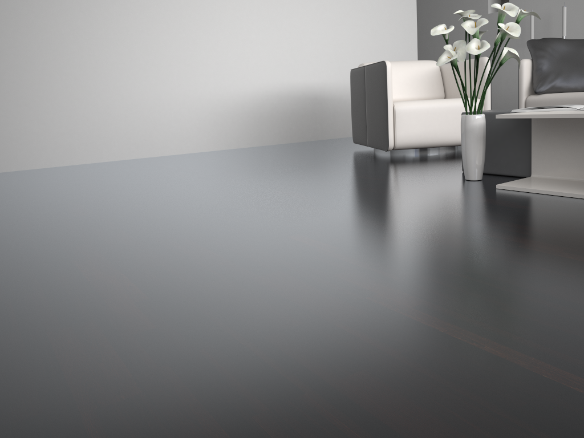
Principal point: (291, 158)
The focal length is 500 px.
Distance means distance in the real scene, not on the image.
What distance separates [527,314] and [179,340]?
0.63 meters

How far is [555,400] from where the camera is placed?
0.66m

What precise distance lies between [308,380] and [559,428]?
1.07ft

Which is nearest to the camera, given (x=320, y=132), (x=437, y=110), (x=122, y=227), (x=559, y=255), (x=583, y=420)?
(x=583, y=420)

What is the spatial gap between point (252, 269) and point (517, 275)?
61cm

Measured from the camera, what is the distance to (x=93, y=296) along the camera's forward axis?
3.66ft

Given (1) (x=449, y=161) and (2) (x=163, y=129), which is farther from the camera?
(2) (x=163, y=129)

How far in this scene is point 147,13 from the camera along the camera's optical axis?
4.28 metres

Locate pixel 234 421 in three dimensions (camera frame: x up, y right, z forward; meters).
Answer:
(-0.34, -0.07, 0.65)

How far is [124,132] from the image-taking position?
424 centimetres

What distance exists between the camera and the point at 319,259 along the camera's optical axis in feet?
4.26

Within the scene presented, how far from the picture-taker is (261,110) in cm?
496

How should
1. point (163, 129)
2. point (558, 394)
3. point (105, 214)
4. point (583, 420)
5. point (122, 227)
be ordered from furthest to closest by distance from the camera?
1. point (163, 129)
2. point (105, 214)
3. point (122, 227)
4. point (558, 394)
5. point (583, 420)

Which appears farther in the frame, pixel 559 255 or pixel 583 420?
pixel 559 255

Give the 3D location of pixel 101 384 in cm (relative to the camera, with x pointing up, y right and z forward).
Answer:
(-34, -29, 75)

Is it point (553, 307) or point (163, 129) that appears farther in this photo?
point (163, 129)

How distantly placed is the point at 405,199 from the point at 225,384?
1392 millimetres

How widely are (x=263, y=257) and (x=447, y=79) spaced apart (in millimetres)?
3064

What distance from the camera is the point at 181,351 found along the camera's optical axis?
845 millimetres

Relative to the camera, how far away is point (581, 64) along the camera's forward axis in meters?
3.82

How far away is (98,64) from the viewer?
161 inches

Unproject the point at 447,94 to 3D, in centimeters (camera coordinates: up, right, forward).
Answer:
(51, 123, 398)

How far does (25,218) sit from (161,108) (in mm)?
2485
